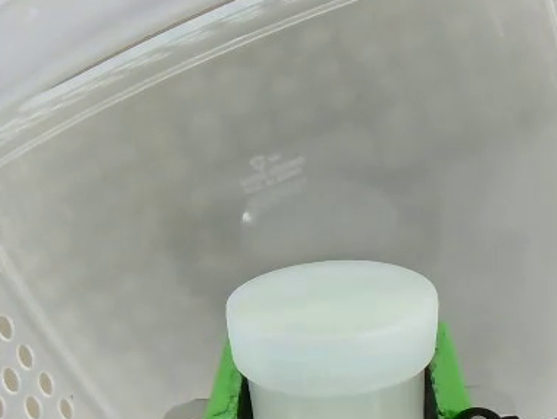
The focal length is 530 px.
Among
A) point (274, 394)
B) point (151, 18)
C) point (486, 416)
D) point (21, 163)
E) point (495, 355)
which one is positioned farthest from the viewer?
point (495, 355)

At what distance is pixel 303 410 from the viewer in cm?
11.6

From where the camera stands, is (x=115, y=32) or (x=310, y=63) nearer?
(x=115, y=32)

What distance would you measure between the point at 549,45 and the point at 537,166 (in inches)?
1.44

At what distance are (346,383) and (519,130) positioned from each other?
0.09 metres

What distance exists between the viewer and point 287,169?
0.477ft

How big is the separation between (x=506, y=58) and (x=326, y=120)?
0.05 metres

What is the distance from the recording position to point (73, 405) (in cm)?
16.5

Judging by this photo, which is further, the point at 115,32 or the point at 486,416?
the point at 486,416

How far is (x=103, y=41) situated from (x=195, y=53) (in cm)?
6.6

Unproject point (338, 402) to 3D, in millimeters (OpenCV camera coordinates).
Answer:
(13, 44, 114)

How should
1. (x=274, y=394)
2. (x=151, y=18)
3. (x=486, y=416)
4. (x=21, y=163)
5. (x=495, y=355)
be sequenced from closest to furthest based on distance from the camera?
(x=151, y=18) < (x=486, y=416) < (x=274, y=394) < (x=21, y=163) < (x=495, y=355)

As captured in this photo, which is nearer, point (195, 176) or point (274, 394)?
point (274, 394)

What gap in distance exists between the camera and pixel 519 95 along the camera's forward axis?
0.448 ft

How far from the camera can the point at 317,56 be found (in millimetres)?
134

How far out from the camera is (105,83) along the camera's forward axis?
0.421 ft

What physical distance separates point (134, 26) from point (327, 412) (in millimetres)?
91

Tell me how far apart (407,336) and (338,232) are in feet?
0.15

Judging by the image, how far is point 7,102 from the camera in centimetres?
7.4

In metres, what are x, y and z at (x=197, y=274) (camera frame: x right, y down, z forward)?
(-0.025, 0.019, 0.157)

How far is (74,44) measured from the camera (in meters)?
0.07

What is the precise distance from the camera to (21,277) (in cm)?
15.6

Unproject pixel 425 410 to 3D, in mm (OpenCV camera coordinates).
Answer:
(36, 49, 119)
